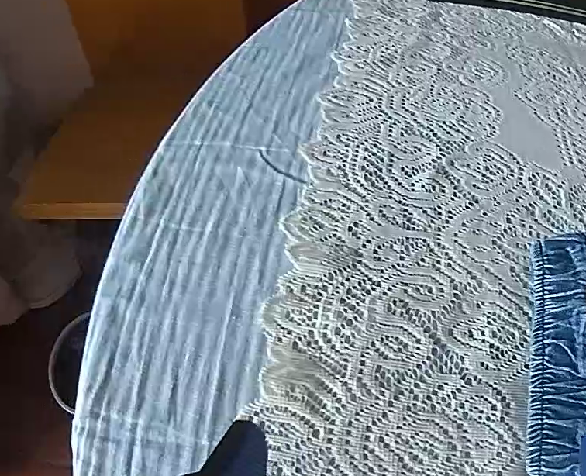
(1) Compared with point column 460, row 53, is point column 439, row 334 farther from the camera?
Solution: no
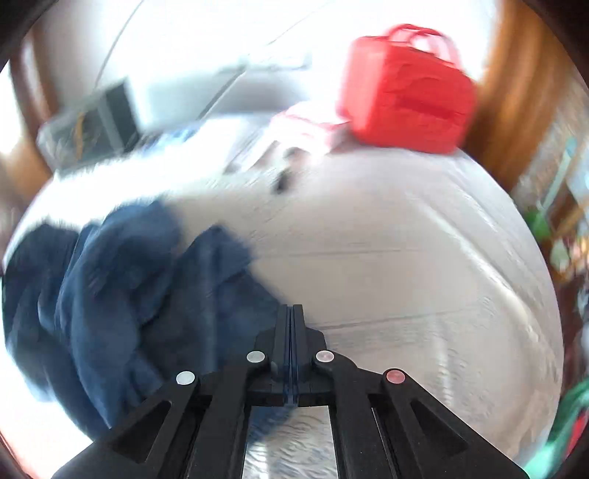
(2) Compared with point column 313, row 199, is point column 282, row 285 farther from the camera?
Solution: no
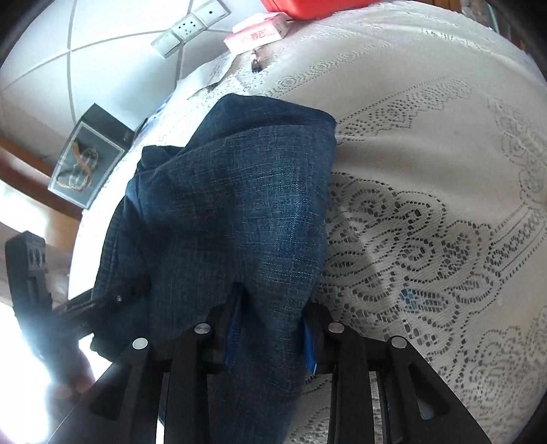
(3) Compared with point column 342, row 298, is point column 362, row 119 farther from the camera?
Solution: yes
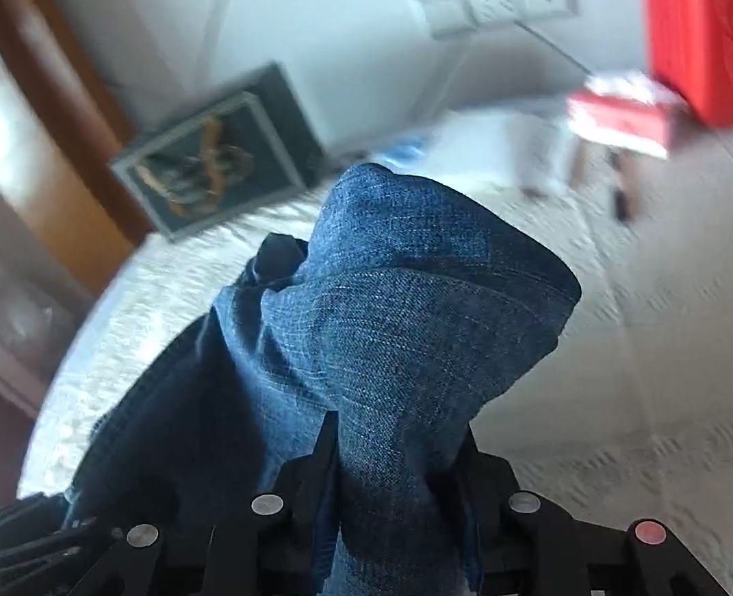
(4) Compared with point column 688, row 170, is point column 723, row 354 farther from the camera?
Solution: no
